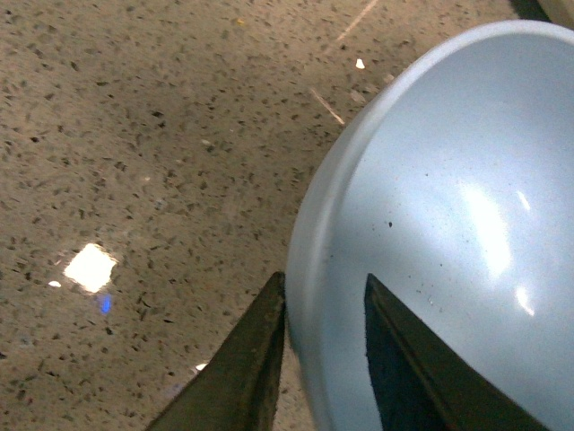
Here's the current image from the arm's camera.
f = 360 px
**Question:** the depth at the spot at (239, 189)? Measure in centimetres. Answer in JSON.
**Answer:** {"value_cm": 12.0}

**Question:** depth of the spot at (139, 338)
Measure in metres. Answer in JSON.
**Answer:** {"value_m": 0.109}

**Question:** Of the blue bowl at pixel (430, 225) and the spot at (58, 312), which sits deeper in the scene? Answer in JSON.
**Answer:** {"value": "blue bowl at pixel (430, 225)"}

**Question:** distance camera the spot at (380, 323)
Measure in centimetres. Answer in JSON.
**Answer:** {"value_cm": 7.8}

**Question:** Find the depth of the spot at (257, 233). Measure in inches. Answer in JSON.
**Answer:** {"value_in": 4.8}

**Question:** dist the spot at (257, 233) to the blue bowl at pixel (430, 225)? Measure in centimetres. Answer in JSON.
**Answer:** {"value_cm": 6.3}

